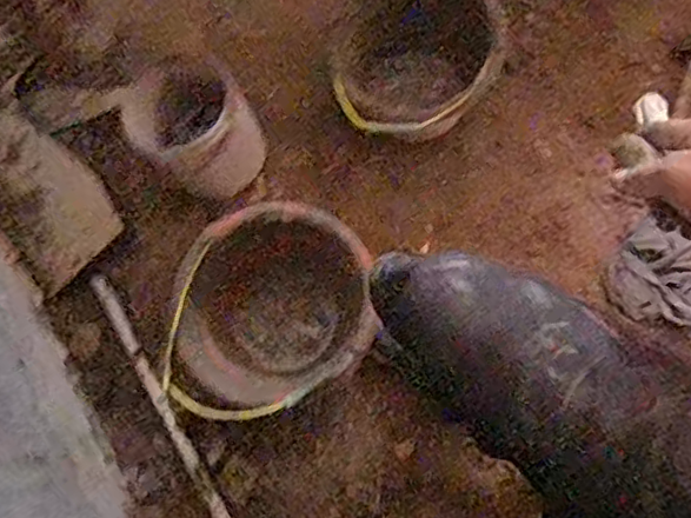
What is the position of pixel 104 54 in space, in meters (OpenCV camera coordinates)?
(-0.490, -0.415, 1.390)

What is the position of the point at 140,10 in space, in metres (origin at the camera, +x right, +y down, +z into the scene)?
(-0.417, -0.507, 1.394)

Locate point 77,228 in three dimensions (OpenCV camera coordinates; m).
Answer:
(-0.497, -0.056, 1.266)

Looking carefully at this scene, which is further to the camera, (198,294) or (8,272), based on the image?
(8,272)

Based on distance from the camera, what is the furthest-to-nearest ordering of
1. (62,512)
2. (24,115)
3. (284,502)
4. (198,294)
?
(24,115)
(284,502)
(198,294)
(62,512)

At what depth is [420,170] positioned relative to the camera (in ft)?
3.937

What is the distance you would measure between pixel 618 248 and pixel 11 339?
3.146 feet

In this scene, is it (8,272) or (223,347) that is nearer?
(223,347)

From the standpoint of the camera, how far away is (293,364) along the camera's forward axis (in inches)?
43.66

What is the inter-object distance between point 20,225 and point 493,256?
2.809ft

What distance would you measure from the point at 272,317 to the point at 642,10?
0.876 meters

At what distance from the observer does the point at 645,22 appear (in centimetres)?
125.3

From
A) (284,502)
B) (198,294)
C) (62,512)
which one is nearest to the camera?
(62,512)

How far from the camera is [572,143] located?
119.9 centimetres

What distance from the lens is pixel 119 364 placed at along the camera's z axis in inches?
48.48

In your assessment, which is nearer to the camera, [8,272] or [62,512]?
[62,512]

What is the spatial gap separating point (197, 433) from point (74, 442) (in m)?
0.231

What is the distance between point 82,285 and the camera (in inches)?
49.09

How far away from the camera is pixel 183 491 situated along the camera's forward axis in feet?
3.819

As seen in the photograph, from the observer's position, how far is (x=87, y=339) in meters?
1.231

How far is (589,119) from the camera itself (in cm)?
121.5

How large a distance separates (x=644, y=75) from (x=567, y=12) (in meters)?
0.180

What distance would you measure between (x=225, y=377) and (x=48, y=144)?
633 millimetres
